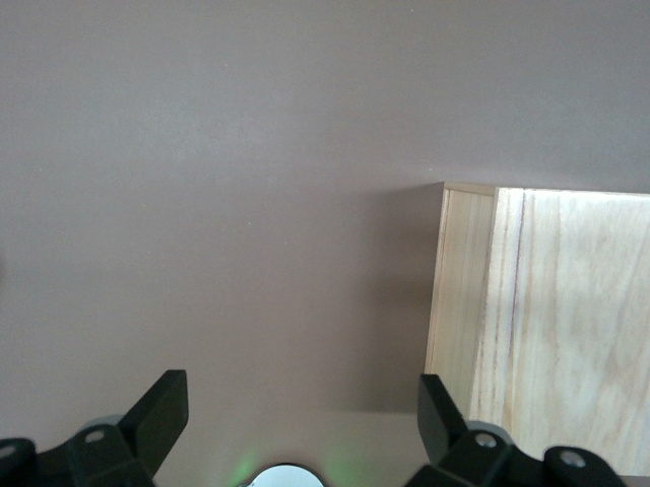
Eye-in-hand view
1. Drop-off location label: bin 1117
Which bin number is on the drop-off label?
The drop-off label says bin 1117.
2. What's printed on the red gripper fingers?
The fingers are black, with no print visible.
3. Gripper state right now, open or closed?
It's open.
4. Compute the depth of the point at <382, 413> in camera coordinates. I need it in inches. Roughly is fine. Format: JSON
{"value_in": 28}
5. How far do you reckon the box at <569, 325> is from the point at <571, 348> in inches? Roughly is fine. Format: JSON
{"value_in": 1}
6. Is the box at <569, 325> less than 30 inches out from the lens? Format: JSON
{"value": true}
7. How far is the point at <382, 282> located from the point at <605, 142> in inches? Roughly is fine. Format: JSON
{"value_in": 16}
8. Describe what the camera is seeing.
A pale wooden box-like object sits on a plain greyish surface at the right, with two black gripper fingers and part of a round white item along the bottom edge.
